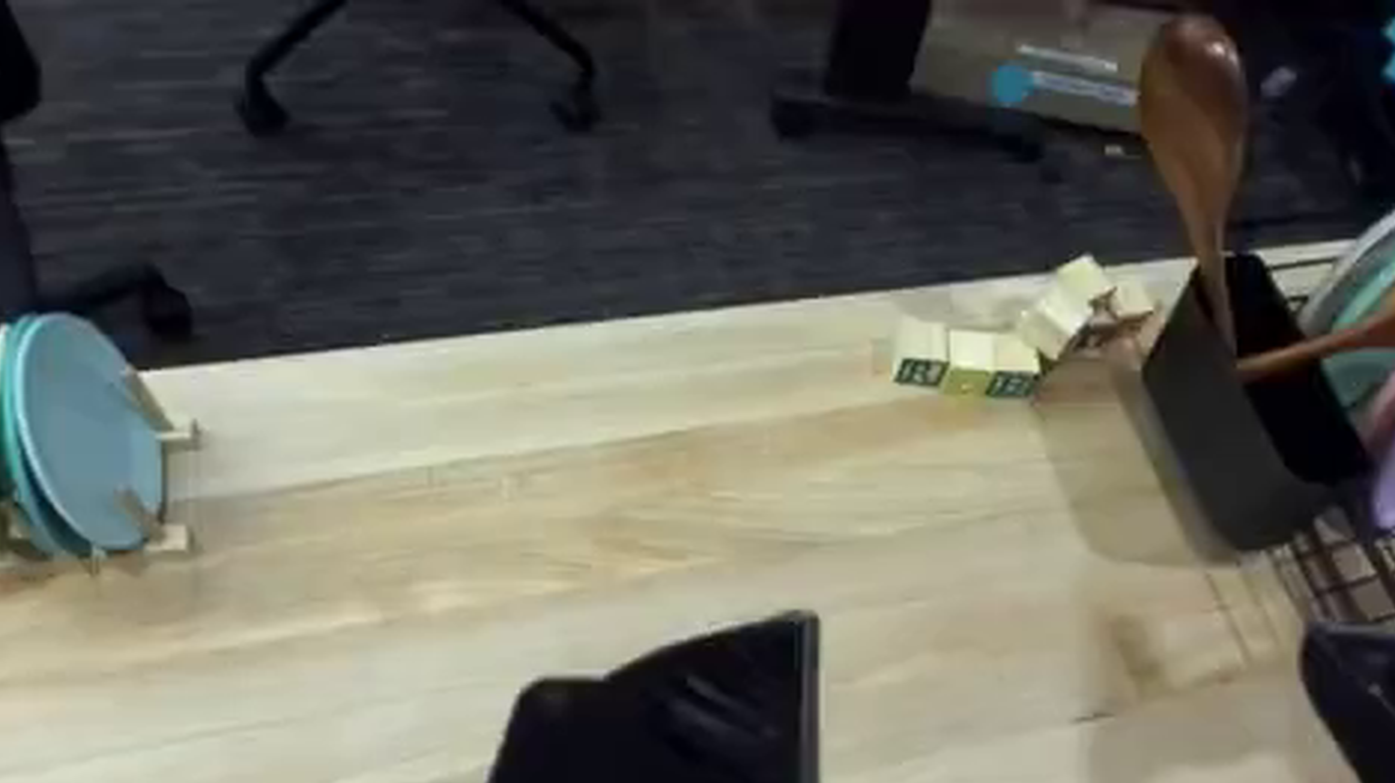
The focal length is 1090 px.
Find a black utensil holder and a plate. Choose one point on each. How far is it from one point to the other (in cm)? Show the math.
Black utensil holder: at (1265, 446), depth: about 59.8 cm
Plate: at (91, 443), depth: about 53.0 cm
Gap across the image: about 60.0 cm
Depth gap = 59.8 - 53.0 = 6.8 cm
Straight-line distance = sqrt(gap across the image^2 + depth gap^2) = sqrt(60.0^2 + 6.8^2) = 60.4 cm
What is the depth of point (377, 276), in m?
1.722
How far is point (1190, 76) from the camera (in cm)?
55.4
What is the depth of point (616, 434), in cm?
66.4
